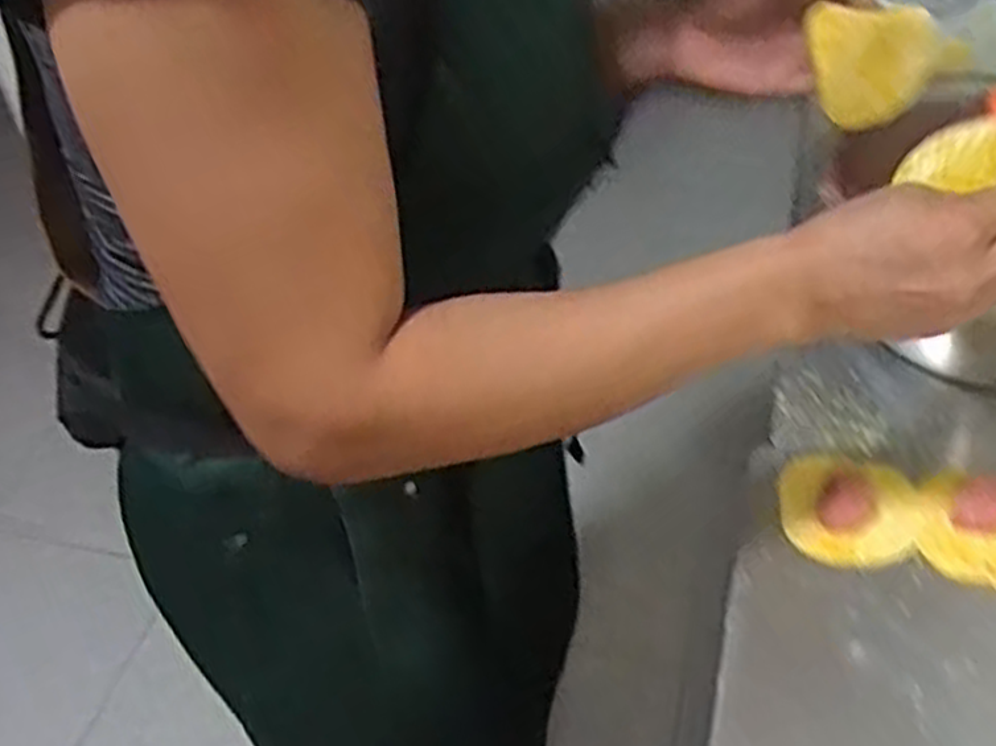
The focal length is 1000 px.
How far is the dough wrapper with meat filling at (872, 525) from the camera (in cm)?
62.6
